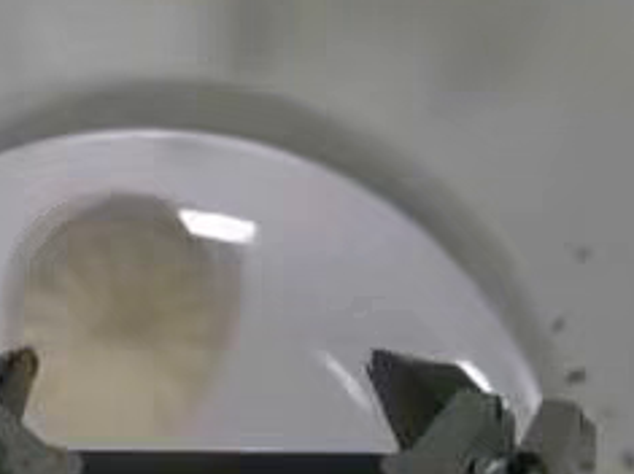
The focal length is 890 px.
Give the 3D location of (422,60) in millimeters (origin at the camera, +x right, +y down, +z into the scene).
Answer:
(42, -74, 375)

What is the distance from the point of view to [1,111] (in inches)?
13.01

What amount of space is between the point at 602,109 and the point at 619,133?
0.012 metres

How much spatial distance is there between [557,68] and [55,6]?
0.212 metres

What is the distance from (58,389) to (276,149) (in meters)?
0.118

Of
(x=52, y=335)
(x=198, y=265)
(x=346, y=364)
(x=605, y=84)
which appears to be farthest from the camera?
(x=605, y=84)

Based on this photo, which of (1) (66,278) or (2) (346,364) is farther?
(2) (346,364)

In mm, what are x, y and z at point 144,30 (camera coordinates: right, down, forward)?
(-70, -83, 345)

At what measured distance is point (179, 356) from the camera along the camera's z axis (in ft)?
0.987

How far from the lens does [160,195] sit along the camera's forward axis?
328 mm

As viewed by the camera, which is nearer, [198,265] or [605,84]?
[198,265]

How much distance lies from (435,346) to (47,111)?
0.577 feet

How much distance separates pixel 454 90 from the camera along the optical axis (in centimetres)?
37.9

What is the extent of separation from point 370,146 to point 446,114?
3.5 cm

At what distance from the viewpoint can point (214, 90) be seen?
1.157 feet

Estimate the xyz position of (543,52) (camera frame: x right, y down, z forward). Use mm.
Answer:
(93, -79, 389)

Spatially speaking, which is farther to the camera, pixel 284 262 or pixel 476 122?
pixel 476 122

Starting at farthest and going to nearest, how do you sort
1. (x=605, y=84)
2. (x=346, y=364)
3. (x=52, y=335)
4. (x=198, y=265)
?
(x=605, y=84) > (x=346, y=364) > (x=198, y=265) > (x=52, y=335)

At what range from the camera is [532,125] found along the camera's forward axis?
0.387 m

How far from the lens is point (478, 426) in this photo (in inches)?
7.17

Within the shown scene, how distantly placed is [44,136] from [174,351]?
0.104m

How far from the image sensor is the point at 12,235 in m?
0.315

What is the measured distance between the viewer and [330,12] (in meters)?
0.365
